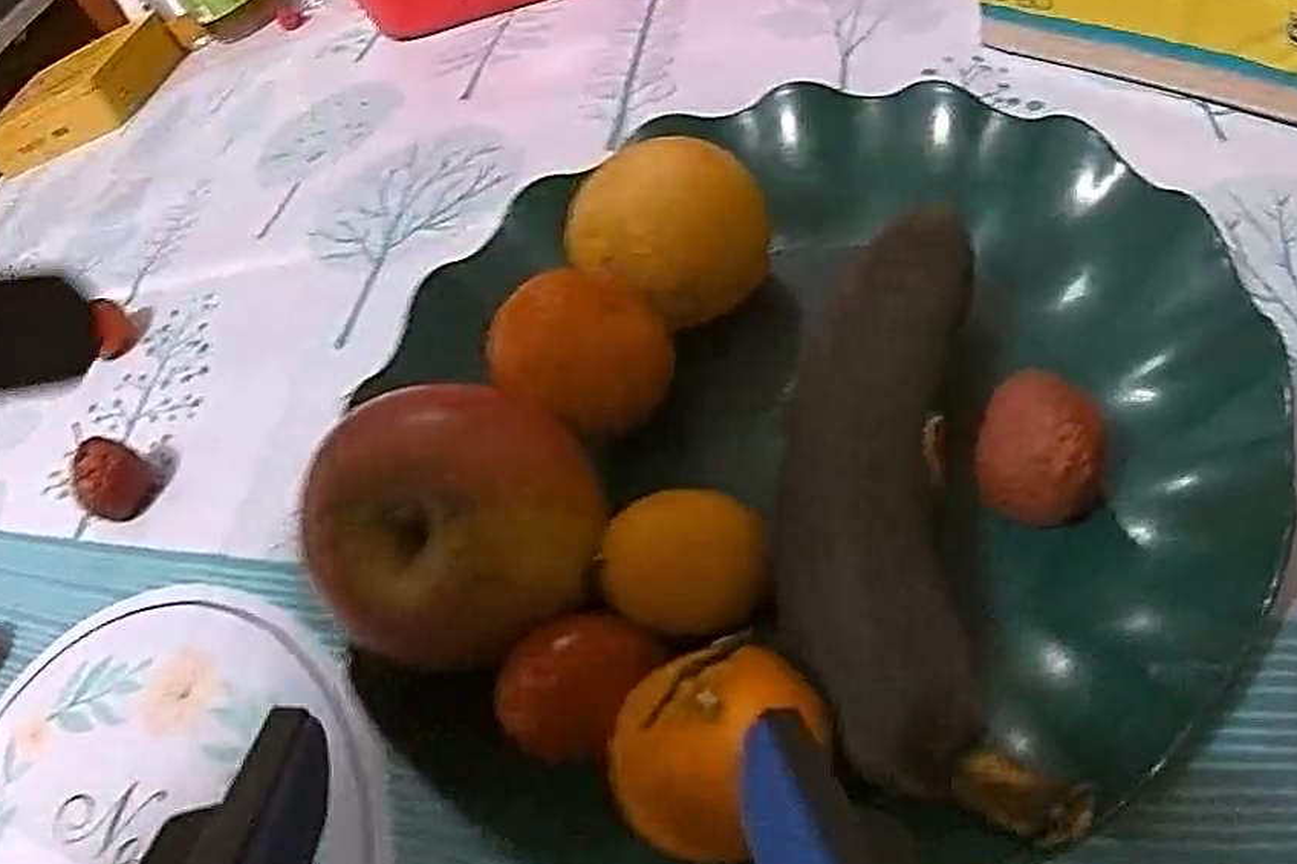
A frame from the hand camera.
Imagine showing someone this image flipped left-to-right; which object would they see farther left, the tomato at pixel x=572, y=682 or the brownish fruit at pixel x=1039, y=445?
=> the brownish fruit
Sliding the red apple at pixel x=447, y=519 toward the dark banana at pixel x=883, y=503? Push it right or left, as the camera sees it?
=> right
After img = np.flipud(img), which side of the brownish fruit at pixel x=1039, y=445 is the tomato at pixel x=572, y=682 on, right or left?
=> left
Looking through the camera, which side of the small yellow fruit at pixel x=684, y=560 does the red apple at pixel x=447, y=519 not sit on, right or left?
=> right
